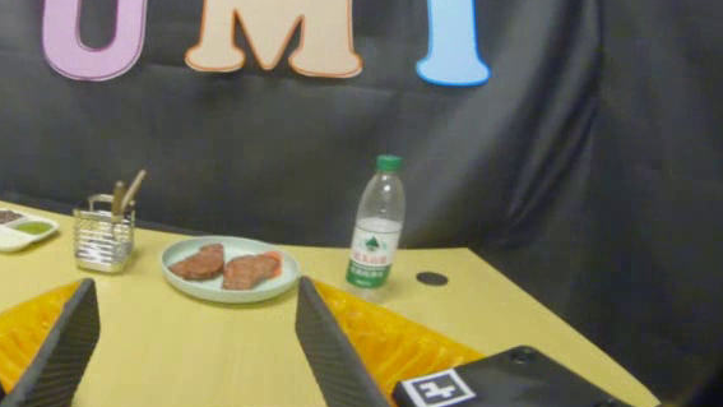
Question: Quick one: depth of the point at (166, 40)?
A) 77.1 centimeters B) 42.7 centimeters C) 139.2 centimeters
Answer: A)

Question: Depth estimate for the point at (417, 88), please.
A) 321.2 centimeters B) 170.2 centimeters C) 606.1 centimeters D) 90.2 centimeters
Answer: D)

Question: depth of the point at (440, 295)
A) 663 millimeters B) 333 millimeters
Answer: A)

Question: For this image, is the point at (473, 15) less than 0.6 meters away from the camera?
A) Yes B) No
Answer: B)

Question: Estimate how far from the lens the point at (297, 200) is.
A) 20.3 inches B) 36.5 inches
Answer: B)

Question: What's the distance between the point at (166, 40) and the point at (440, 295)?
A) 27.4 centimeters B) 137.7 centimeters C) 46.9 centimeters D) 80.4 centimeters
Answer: D)

